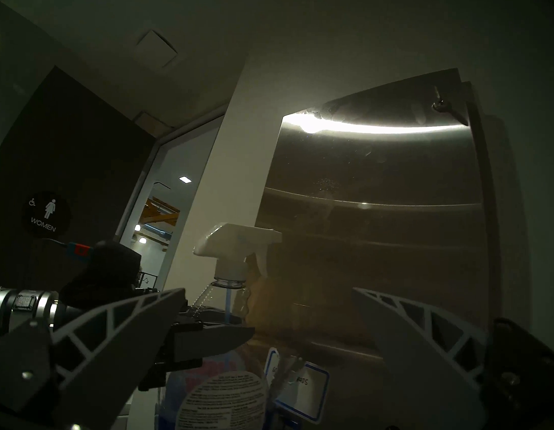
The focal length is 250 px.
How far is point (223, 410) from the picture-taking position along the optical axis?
0.19 meters

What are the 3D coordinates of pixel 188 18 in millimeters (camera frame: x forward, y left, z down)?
(1305, 517, -1164)

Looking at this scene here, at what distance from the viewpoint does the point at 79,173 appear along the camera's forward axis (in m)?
1.45

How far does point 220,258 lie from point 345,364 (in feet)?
0.55

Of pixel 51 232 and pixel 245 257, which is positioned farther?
pixel 51 232

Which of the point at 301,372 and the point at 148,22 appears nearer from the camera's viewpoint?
the point at 301,372

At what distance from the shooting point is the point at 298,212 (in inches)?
14.10

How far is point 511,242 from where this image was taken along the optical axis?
23.9 centimetres

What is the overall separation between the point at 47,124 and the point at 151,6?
96.2cm

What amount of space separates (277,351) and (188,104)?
78.69 inches

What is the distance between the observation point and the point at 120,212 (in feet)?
5.53

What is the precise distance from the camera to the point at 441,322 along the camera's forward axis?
70 millimetres

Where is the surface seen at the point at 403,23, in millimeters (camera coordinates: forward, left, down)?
(495, -288, -436)

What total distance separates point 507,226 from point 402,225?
129mm

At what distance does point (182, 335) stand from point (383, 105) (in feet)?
1.27

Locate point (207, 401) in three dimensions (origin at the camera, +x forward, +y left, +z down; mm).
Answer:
(188, 59, 159)

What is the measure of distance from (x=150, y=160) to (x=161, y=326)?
2.13 metres

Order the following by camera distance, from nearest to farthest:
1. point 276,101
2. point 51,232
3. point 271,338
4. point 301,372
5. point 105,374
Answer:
point 105,374 → point 301,372 → point 271,338 → point 276,101 → point 51,232

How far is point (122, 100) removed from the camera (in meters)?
1.68

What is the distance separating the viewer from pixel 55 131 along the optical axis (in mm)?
1315

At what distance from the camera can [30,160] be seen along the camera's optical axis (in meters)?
1.19

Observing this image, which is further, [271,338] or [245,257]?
[271,338]

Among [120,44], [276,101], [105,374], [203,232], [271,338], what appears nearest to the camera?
[105,374]
